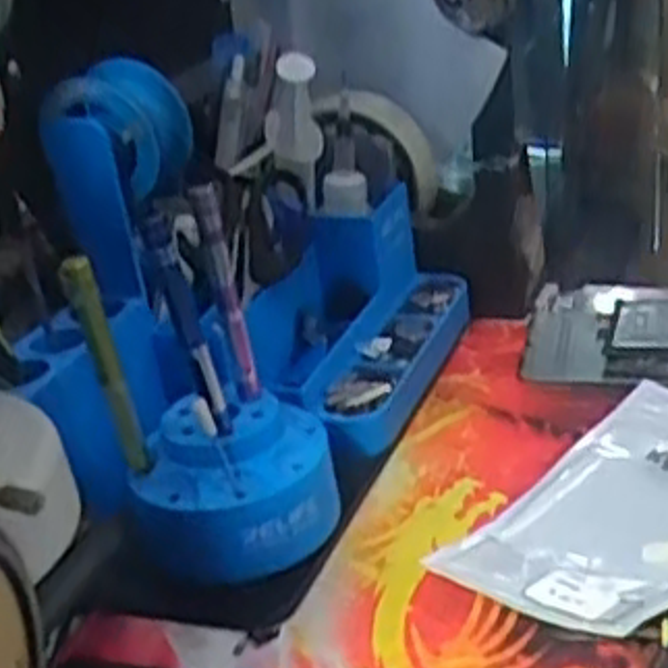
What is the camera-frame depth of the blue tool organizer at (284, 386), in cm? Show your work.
Edge pixels: (160, 72), (160, 570)
Real size parallel to the image plane: about 21.4 cm
Apparent size = 570 - 72 = 498 px
Focal length: about 1190 px
Depth = focal length * real size / apparent size = 1190 * 21.4 / 498 = 51.1 cm
